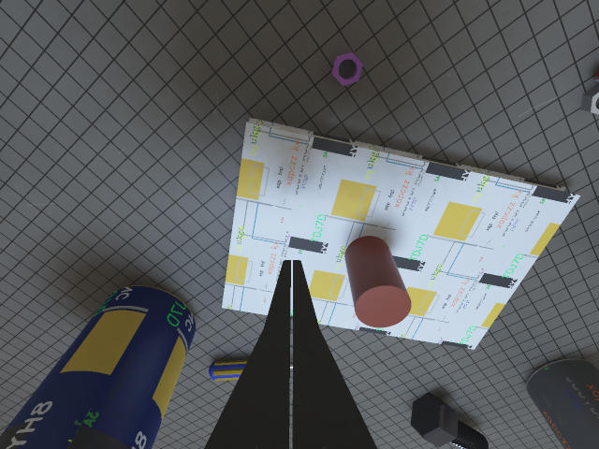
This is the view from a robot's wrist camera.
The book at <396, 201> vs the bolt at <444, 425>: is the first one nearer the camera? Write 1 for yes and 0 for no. 1
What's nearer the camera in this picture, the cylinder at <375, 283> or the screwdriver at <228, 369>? The cylinder
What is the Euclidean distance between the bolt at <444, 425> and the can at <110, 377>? Approx. 23.9 cm
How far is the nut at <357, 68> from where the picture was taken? Approx. 15.2 cm
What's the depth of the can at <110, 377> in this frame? Approx. 16.3 cm
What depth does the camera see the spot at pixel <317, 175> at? Approx. 17.2 cm
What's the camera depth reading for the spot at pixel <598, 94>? Approx. 15.6 cm
